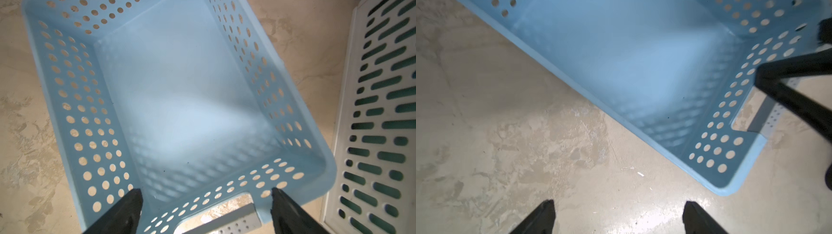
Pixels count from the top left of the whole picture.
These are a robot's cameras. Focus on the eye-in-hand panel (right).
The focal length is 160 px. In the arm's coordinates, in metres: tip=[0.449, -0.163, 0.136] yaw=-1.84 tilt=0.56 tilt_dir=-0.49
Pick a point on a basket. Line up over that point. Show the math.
Basket: at (634, 53)
Where the gripper would land: (610, 168)
Offset right in the image ≈ 0.033 m
Offset up in the image ≈ 0.139 m
Image right, in the arm's axes = (cos(yaw), sin(yaw)) = (cos(-1.84), sin(-1.84)) = (-0.266, -0.964)
Image up, in the arm's axes = (-sin(yaw), cos(yaw)) = (0.964, -0.266)
Move = offset right × image right + offset up × image up = 0.033 × (-0.266, -0.964) + 0.139 × (0.964, -0.266) = (0.125, -0.069) m
Goal = tip + move = (0.449, -0.163) + (0.125, -0.069) = (0.574, -0.232) m
Distance to move = √(0.125² + (-0.069)²) = 0.143 m
Lined up already (within 0.02 m)? 0.143 ≥ 0.02, so no
